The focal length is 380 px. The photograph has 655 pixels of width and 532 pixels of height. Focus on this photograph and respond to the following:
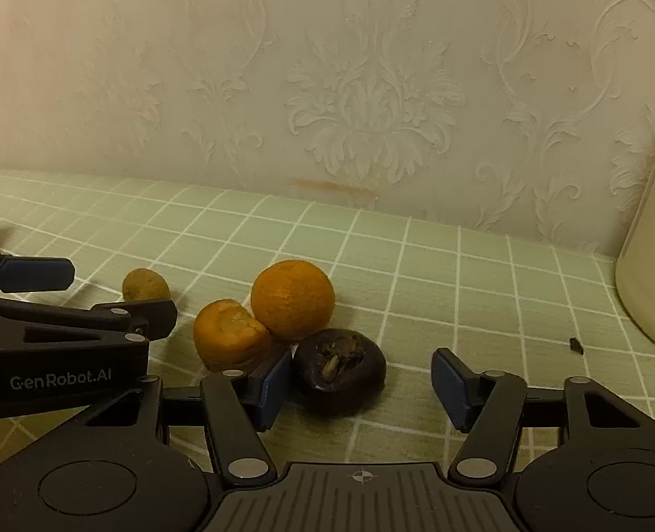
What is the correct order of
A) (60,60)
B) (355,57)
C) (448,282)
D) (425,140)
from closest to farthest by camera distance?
(448,282) → (355,57) → (425,140) → (60,60)

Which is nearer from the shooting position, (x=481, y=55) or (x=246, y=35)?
(x=481, y=55)

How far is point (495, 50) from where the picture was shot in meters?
0.225

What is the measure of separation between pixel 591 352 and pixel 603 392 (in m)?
0.133

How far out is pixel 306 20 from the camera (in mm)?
251

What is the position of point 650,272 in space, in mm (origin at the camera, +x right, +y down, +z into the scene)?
(196, 5, 178)

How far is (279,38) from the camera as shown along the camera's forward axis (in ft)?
0.868

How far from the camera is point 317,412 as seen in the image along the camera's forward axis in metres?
0.155

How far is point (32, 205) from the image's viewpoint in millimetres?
307

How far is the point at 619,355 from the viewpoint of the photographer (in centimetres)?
17.3

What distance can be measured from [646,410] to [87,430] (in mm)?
229

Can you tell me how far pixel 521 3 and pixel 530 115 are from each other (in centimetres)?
8.6

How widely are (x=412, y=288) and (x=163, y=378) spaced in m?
0.144

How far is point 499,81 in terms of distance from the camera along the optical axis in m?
0.237

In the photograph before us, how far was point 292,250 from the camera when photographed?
0.252 metres

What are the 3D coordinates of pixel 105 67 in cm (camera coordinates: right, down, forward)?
(-23.4, -20.1, 31.6)

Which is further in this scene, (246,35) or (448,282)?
(246,35)

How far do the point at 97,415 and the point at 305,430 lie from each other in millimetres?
92

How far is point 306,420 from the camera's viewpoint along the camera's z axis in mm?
153

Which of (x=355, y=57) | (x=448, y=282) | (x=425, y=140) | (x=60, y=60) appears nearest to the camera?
(x=448, y=282)

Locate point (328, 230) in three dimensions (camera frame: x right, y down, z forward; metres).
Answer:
(0.001, -0.024, 0.270)

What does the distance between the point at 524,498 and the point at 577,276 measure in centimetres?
23.9
